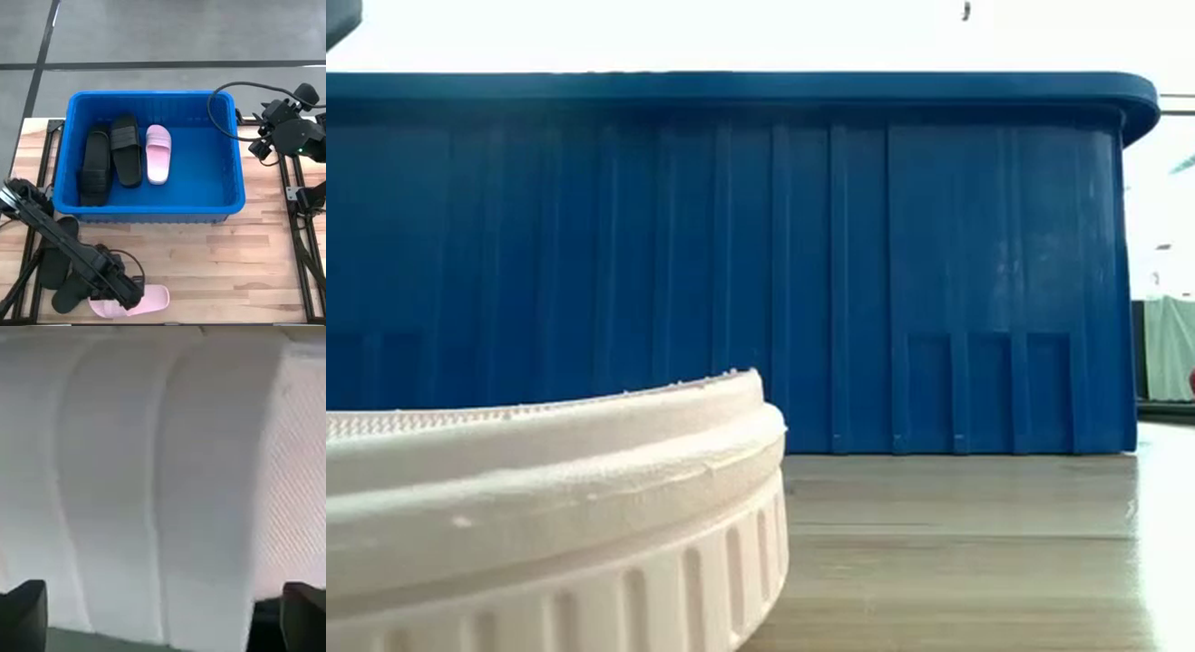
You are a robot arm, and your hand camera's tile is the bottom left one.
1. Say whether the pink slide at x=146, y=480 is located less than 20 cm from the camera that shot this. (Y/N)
Y
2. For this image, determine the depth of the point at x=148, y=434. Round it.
Looks like 12 cm.
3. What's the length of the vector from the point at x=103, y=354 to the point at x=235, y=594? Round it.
It's about 7 cm.
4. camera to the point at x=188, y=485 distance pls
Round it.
The depth is 12 cm.
